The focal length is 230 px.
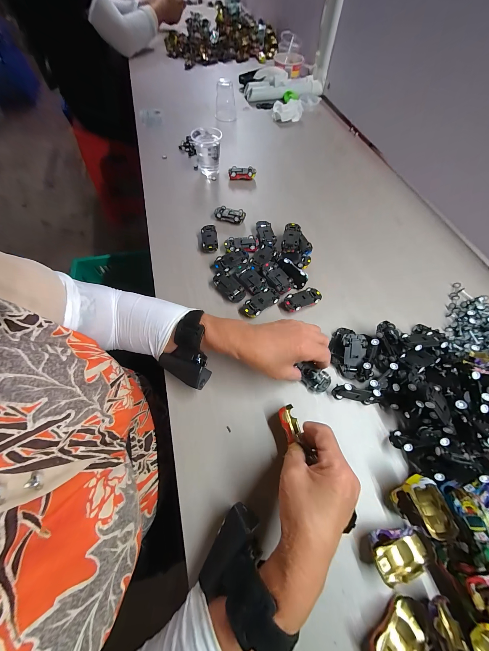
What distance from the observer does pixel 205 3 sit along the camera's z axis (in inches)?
41.77

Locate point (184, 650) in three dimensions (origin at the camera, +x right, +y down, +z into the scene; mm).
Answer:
(-48, 263, 184)

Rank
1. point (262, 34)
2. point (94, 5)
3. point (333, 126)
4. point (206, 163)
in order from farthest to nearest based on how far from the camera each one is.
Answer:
point (262, 34)
point (94, 5)
point (333, 126)
point (206, 163)

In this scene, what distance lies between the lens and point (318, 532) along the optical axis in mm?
184

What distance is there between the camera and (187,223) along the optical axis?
48.0 centimetres

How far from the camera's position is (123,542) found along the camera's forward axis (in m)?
0.20

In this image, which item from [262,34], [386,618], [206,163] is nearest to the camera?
[386,618]

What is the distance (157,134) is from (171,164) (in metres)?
0.14

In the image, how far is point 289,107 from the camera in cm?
65.1

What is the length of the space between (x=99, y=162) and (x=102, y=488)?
1630 mm

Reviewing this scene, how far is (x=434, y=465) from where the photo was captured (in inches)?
10.85

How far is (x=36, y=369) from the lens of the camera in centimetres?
19.3

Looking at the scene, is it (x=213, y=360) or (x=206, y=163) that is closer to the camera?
(x=213, y=360)

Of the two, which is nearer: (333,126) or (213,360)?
(213,360)

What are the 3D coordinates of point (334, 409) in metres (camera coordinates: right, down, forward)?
(0.128, 0.120, 0.323)

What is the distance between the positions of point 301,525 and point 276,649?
0.08 m

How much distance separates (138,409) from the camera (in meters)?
0.35

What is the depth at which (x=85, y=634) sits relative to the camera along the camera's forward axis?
0.530 feet

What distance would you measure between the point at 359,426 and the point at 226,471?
190mm

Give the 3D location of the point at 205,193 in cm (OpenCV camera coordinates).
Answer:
(-8.9, -30.1, 51.7)

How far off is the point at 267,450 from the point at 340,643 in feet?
0.59

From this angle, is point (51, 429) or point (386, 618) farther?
point (386, 618)

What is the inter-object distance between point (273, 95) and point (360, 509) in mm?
1022
